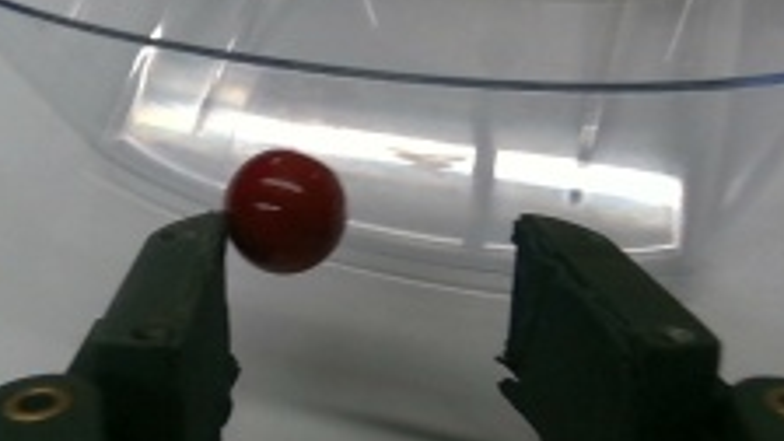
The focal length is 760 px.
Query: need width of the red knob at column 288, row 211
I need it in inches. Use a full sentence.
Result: Side to side, the width of the red knob at column 288, row 211 is about 0.6 in.
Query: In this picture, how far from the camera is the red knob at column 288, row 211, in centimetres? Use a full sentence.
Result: Seen from the camera, the red knob at column 288, row 211 lies at a depth of 8.9 cm.
